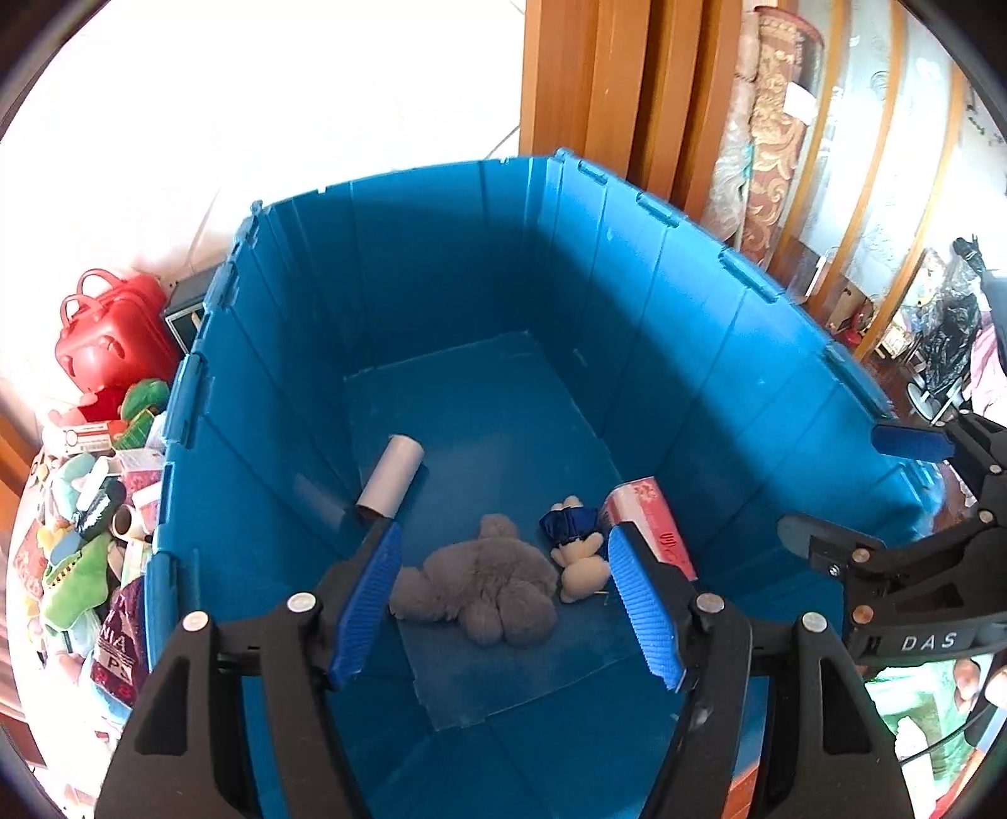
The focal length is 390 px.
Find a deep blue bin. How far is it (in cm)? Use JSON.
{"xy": [441, 252], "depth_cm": 47.6}
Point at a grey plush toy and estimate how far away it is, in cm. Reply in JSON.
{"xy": [485, 586], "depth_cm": 33.1}
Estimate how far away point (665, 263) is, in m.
0.312
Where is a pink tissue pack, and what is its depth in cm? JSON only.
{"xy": [655, 523], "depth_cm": 33.1}
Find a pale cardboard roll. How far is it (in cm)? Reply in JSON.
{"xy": [391, 482], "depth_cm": 40.9}
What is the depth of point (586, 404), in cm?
51.0
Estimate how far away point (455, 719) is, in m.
0.292
